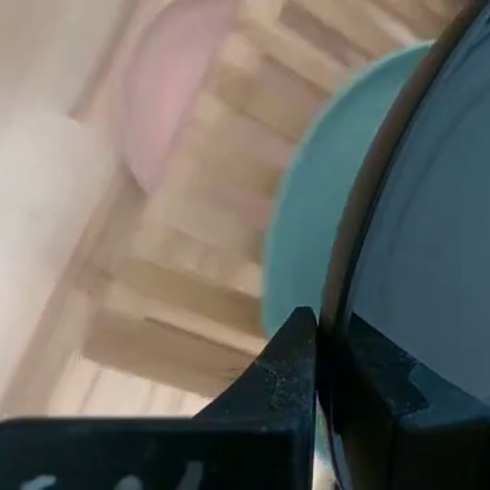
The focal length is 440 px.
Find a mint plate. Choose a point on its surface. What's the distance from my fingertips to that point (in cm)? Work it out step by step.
Where the fingertips would meet: pixel (326, 324), depth ~ 10.9 cm
Mint plate: pixel (306, 233), depth ~ 19.3 cm
Ahead = object depth - fingertip depth = 19.3 - 10.9 = 8.4 cm
Right of the fingertips ~ 0.0 cm
Down from the fingertips ~ -2.5 cm
Distance = sqrt(ahead**2 + right**2 + down**2) = sqrt(8.4**2 + 0.0**2 + (-2.5)**2) = 8.8 cm
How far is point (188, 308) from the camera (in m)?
0.173
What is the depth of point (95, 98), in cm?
31.1
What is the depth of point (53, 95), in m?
0.300
